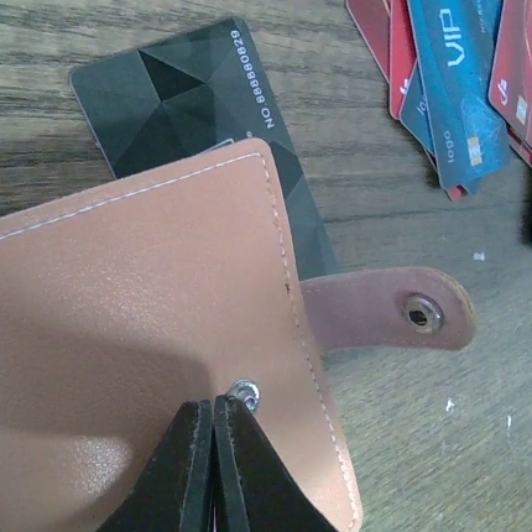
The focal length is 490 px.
Prompt: If the black card located at column 173, row 99 gets towed away from the middle of the image, which side goes last, right or left?
Response: right

Prompt: Where would the shiny metal snap stud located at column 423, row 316 land, top or bottom, once the image is given a quarter-turn clockwise?
Response: bottom

Prompt: If a visual-servo error is the black card located at column 173, row 99's pixel position minus the shiny metal snap stud's, does the x part of that error point left or right?
Response: left

Prompt: Which side of the thin leather-like cover located at column 108, row 304 would you tap to send it away from the middle of the picture, left or right?
Response: right

